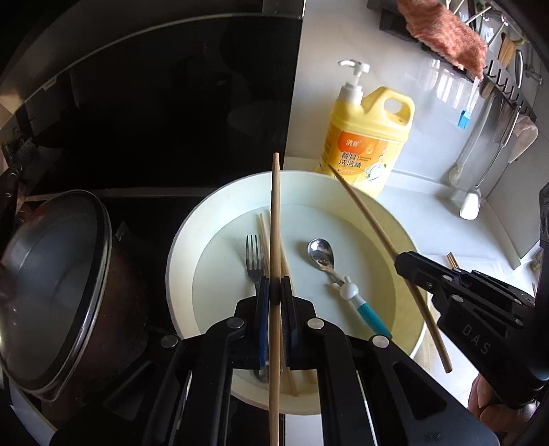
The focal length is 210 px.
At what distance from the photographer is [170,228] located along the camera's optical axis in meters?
0.305

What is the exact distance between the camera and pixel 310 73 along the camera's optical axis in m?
0.272

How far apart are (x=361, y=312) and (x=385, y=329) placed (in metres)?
0.035

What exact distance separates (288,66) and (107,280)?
0.935 ft

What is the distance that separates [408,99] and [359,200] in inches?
7.92

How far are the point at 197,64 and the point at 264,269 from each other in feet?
0.907

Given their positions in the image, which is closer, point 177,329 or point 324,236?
point 177,329

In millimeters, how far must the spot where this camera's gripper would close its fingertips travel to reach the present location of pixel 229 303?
113

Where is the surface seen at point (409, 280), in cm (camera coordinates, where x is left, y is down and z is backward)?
(-9.7, 3.6, -12.5)

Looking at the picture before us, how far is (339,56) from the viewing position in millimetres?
244

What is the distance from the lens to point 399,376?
48 mm

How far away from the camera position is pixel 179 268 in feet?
0.657

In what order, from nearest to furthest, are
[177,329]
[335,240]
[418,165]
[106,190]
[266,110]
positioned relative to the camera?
[177,329] → [266,110] → [335,240] → [106,190] → [418,165]

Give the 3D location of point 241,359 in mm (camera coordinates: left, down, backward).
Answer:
(12, 45, -63)

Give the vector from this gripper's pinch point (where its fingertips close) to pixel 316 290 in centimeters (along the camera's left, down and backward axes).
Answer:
(-5.0, 3.7, -11.0)

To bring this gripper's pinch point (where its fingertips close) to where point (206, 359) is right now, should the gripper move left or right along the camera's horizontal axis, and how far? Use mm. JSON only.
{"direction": "left", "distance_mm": 21}

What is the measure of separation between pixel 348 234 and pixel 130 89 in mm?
395

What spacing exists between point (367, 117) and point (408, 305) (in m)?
0.258

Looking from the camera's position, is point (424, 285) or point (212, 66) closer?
point (424, 285)

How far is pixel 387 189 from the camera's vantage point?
1.401 ft

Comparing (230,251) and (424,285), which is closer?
(424,285)

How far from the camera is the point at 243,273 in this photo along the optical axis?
0.246 m

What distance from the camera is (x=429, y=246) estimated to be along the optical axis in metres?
0.329

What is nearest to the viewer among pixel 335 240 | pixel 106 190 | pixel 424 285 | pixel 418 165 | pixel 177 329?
pixel 424 285

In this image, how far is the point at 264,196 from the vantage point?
0.301m

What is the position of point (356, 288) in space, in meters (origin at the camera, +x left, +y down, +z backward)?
(-0.096, 0.068, -0.226)

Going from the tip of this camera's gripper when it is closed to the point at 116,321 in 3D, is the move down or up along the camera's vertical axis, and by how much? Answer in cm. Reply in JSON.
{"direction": "down", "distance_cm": 2.8}
